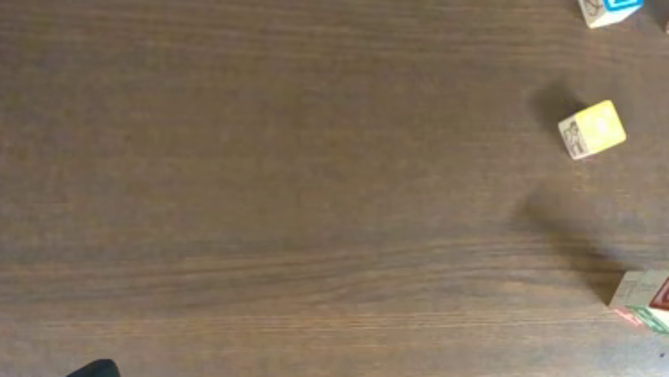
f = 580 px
the spot at pixel (451,345) depth (from camera): 39.1 cm.
distance camera to the spot at pixel (97,331): 38.4 cm.
